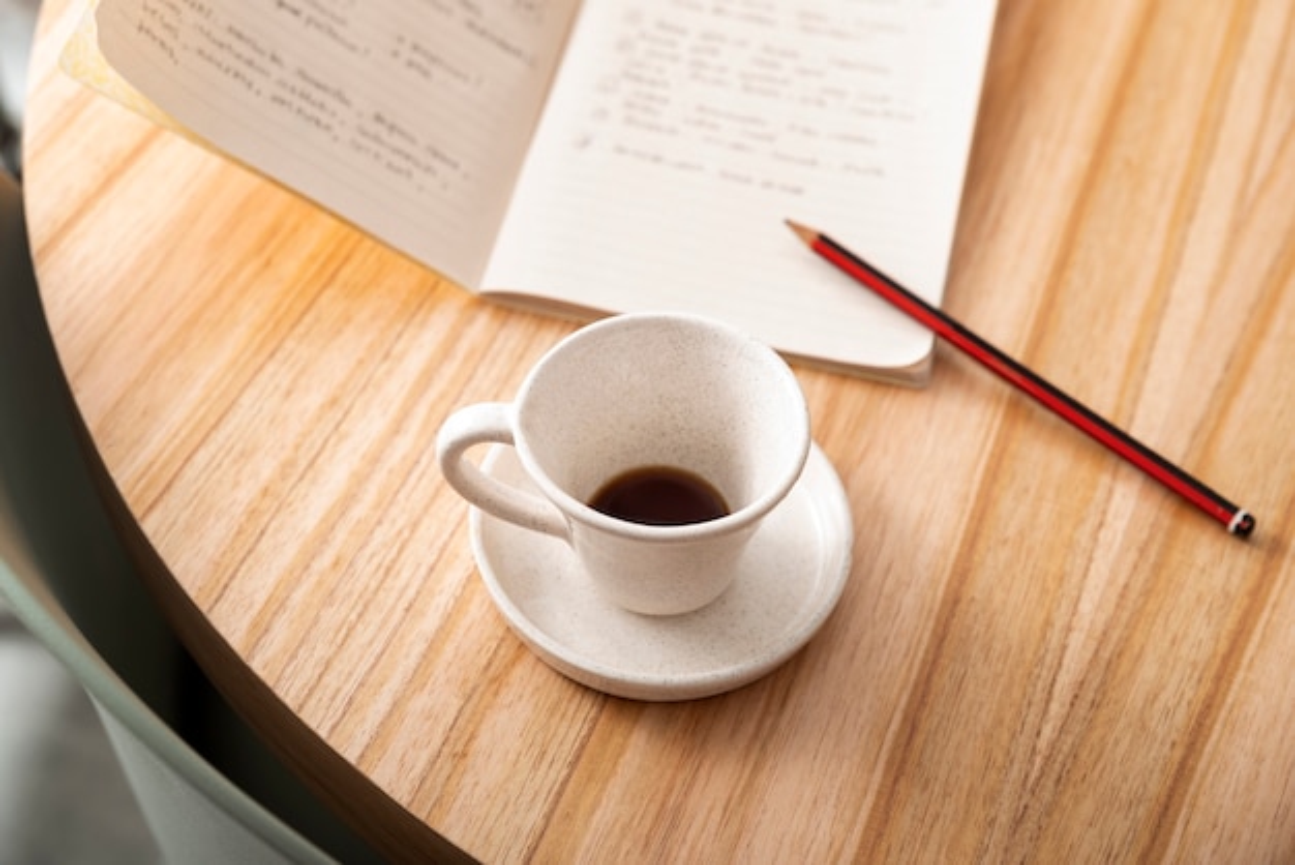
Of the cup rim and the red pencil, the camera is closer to the cup rim.
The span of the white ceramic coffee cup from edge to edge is 8 cm.
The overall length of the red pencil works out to 17 cm.
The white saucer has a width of 10 cm.
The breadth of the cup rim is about 8 cm.
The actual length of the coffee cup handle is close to 5 cm.
